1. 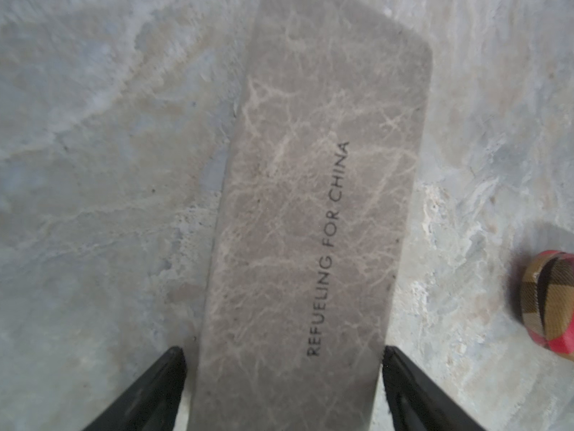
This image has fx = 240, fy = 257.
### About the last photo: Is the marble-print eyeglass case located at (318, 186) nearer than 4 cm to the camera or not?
nope

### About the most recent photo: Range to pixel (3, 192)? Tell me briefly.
I'd say 7.8 cm.

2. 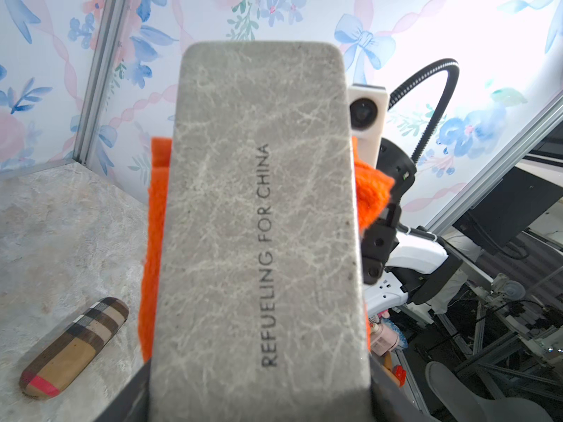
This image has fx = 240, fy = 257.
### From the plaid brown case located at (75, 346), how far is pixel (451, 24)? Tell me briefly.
~92.2 cm

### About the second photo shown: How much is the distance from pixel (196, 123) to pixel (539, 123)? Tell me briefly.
Estimated: 86.0 cm.

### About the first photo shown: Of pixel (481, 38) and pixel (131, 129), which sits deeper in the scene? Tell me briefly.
Pixel (481, 38) is the farther one.

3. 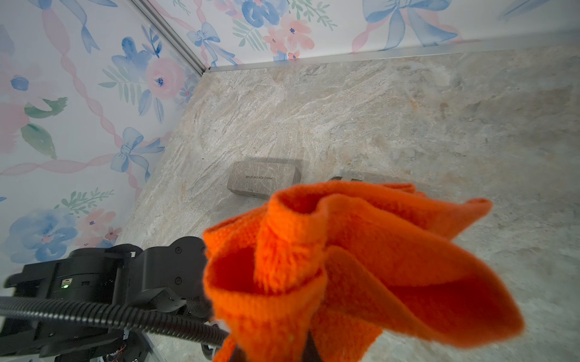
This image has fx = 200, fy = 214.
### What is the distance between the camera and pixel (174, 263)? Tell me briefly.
The depth is 19.7 cm.

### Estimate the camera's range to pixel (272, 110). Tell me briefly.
Pixel (272, 110) sits about 52.2 cm away.

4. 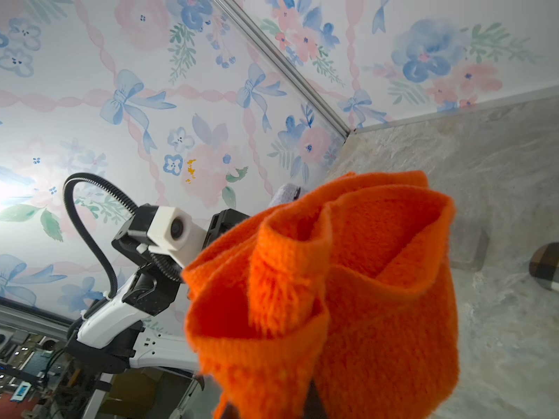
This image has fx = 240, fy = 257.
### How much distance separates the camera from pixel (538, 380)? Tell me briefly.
28.2 cm, roughly.

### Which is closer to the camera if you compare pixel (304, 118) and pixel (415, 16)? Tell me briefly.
Looks like pixel (415, 16).

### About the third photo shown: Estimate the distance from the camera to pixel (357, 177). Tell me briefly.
Around 36.2 cm.

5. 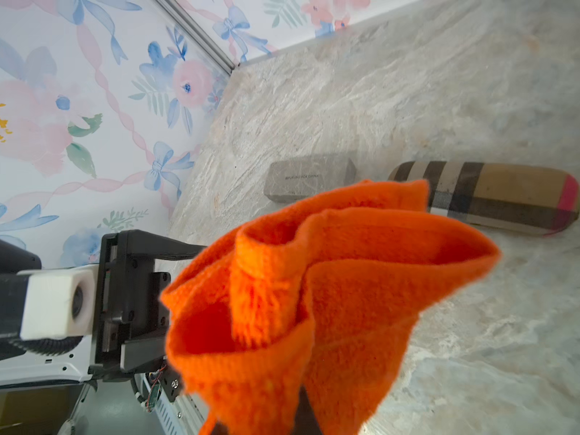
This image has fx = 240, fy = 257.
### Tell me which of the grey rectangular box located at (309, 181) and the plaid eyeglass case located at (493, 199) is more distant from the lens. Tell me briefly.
The grey rectangular box is further.

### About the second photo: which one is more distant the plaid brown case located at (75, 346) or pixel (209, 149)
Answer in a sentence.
The plaid brown case located at (75, 346) is the farther one.

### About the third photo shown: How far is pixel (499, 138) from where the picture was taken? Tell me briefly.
Estimated at 29.0 cm.

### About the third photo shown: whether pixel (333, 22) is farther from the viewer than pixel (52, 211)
nope

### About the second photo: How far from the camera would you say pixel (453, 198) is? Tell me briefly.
71.1 cm.

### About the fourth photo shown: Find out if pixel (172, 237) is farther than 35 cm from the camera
nope

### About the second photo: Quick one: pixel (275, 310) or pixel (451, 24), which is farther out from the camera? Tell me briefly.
That would be pixel (451, 24).

